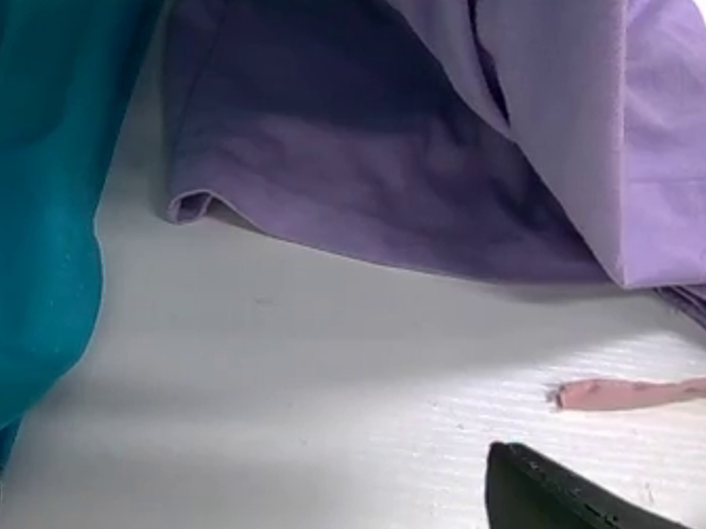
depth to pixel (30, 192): 27 centimetres
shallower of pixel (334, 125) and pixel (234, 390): pixel (234, 390)
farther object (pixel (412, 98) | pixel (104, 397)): pixel (412, 98)
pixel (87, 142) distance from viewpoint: 28 centimetres
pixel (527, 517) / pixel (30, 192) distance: 20 centimetres
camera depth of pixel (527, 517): 13 centimetres
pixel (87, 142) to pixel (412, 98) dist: 12 centimetres
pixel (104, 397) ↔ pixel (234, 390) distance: 4 centimetres
